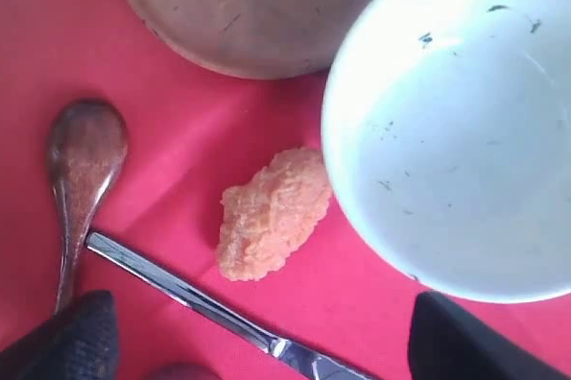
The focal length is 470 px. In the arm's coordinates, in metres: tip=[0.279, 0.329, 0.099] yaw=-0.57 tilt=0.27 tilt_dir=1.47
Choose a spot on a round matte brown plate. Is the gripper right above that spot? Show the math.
Round matte brown plate: pixel (262, 30)
Spot straight below the gripper: (287, 245)
Error right in the image ≈ -0.015 m
Error up in the image ≈ 0.097 m
Image right, in the arm's axes = (cos(yaw), sin(yaw)) = (cos(-0.57), sin(-0.57)) = (0.842, -0.540)
Image up, in the arm's axes = (-sin(yaw), cos(yaw)) = (0.540, 0.842)
Move = error right · image right + error up · image up = -0.015 · (0.842, -0.540) + 0.097 · (0.540, 0.842) = (0.040, 0.090) m
New position = tip + move = (0.279, 0.329) + (0.040, 0.090) = (0.319, 0.419) m
Distance to move = √(0.040² + 0.090²) = 0.098 m
Lined up (within 0.02 m)? 0.098 ≥ 0.02, so no
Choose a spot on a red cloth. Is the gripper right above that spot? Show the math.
Red cloth: pixel (40, 46)
Spot straight below the gripper: (287, 245)
Error right in the image ≈ -0.127 m
Error up in the image ≈ 0.090 m
Image right, in the arm's axes = (cos(yaw), sin(yaw)) = (cos(-0.57), sin(-0.57)) = (0.842, -0.540)
Image up, in the arm's axes = (-sin(yaw), cos(yaw)) = (0.540, 0.842)
Move = error right · image right + error up · image up = -0.127 · (0.842, -0.540) + 0.090 · (0.540, 0.842) = (-0.058, 0.144) m
New position = tip + move = (0.279, 0.329) + (-0.058, 0.144) = (0.221, 0.473) m
Distance to move = √((-0.058)² + 0.144²) = 0.155 m
Lined up (within 0.02 m)? 0.155 ≥ 0.02, so no
